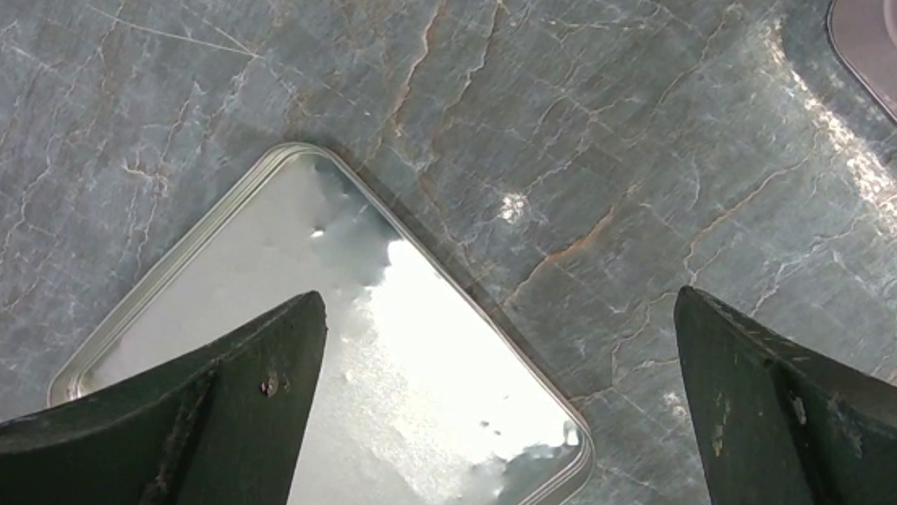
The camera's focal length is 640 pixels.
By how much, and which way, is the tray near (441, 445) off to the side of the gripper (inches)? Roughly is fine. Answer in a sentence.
To line the gripper up with the tray near (441, 445), it needs to move 1 in left.
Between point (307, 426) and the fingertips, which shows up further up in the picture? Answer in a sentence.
In the picture, the fingertips appear further up.
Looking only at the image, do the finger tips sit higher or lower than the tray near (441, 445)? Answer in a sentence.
The finger tips are higher in the image.
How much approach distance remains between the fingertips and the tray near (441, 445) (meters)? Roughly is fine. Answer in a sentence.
The gripper's remaining advance to be level with the tray near (441, 445) is 0.02 m.
